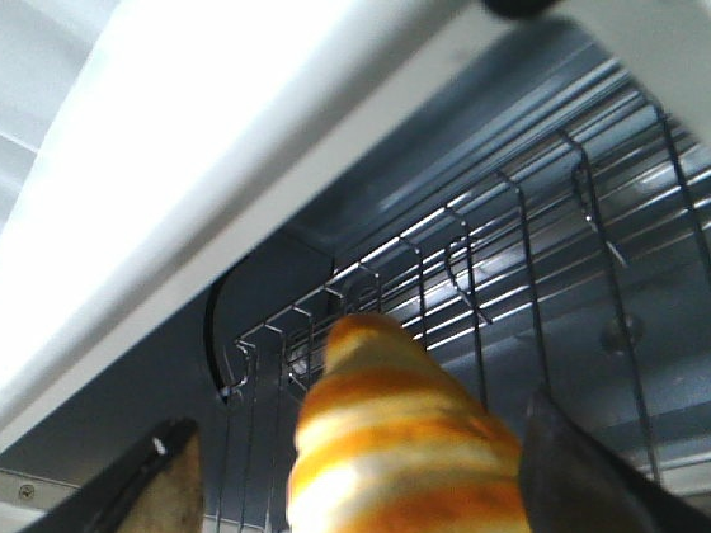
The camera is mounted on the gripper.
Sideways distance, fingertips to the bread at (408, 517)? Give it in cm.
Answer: Roughly 1.1 cm right.
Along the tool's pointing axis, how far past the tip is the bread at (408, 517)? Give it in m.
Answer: 0.010 m from the fingertips.
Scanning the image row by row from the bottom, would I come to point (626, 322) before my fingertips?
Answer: No.
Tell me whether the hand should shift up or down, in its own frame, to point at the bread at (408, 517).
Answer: Shift down.
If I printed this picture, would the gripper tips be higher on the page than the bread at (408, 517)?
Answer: Yes.
